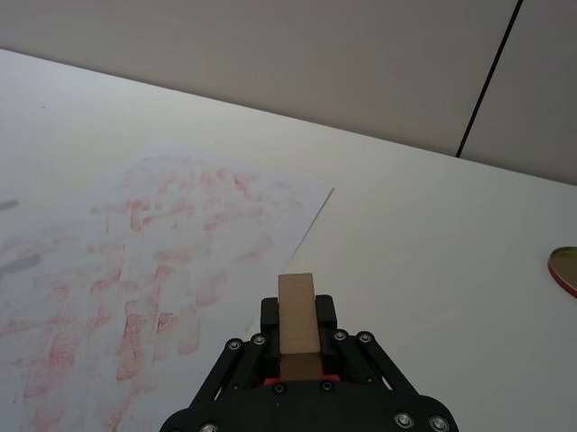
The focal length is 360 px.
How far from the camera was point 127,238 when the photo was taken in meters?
0.27

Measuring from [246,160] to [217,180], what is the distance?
0.05m

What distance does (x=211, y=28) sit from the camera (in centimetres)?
45.7

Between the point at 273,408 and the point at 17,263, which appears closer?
the point at 273,408

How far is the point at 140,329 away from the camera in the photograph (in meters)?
0.21

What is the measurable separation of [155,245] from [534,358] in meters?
0.26

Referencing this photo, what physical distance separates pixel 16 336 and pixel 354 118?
400mm

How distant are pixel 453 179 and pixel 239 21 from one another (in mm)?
320

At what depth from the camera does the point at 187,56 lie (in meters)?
0.49

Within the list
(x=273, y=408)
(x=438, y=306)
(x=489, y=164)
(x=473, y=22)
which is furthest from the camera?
(x=489, y=164)

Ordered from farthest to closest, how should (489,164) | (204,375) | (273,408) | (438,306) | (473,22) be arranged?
1. (489,164)
2. (473,22)
3. (438,306)
4. (204,375)
5. (273,408)

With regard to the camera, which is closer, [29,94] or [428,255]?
[428,255]

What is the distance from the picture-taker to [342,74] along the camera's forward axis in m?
0.43

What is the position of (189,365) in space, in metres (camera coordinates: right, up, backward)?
(-0.055, -0.082, -0.193)

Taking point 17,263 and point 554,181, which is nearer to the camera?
point 17,263

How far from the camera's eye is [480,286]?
257mm

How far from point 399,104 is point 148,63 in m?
0.37

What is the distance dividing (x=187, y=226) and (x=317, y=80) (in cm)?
26.8

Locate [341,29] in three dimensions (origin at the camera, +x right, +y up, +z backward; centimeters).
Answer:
(5.8, 21.4, -40.2)

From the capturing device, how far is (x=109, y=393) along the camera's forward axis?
17.7 cm

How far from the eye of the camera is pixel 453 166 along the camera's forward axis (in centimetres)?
39.6

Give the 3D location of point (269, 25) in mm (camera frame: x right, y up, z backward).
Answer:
(-26, 233, -430)

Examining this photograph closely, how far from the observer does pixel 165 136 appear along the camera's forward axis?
15.81 inches
